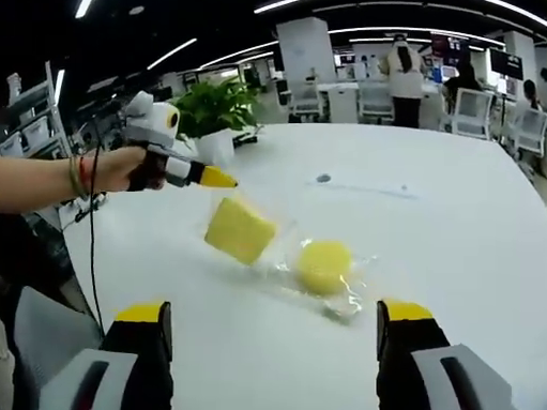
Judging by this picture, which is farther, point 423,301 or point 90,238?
point 90,238

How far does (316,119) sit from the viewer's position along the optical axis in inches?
126.03

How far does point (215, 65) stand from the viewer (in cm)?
480.0

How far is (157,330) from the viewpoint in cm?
7.3

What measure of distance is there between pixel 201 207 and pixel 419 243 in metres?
0.518

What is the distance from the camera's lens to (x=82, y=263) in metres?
0.456

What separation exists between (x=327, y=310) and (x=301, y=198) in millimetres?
298

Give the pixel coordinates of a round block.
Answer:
[323, 266]

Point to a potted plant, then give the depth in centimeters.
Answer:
(213,107), 71.0 centimeters

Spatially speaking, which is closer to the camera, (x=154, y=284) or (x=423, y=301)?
(x=423, y=301)

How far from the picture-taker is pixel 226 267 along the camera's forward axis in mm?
385

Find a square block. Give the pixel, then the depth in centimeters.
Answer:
[240, 229], 31.6 centimeters

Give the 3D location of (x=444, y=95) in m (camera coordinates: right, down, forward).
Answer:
(2.391, -1.527, 2.206)

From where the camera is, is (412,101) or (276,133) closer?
(276,133)

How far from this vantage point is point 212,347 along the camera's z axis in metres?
0.254

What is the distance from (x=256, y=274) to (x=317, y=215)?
182 mm

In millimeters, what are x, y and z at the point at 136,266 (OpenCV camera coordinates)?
(-304, 135, 423)

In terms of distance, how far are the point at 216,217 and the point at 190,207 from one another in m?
0.331

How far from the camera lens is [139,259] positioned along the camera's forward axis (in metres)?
0.441

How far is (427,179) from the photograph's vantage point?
0.488m

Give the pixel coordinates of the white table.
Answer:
(465, 273)
